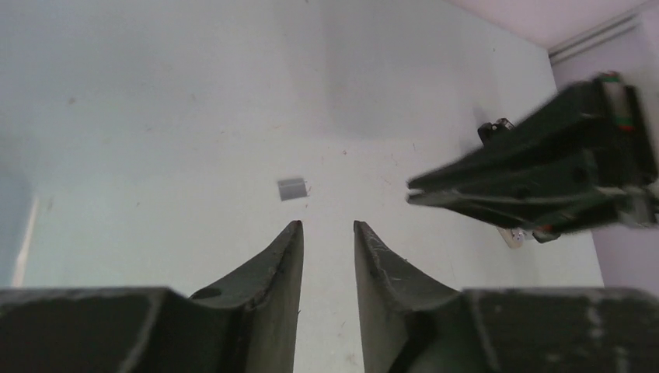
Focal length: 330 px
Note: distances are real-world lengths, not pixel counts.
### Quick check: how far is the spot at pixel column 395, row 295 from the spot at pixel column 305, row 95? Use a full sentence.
The distance from the spot at pixel column 395, row 295 to the spot at pixel column 305, row 95 is 27.4cm.

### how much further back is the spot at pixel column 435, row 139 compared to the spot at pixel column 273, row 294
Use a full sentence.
Relative to the spot at pixel column 273, row 294, the spot at pixel column 435, row 139 is further back by 34.6cm.

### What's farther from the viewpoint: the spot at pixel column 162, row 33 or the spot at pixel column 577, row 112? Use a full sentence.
Between the spot at pixel column 162, row 33 and the spot at pixel column 577, row 112, the one lying at greater depth is the spot at pixel column 162, row 33.

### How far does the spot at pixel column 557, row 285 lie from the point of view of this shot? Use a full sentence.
The spot at pixel column 557, row 285 lies at roughly 52.2cm from the camera.

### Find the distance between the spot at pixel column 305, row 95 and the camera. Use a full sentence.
The estimated depth of the spot at pixel column 305, row 95 from the camera is 31.6cm.

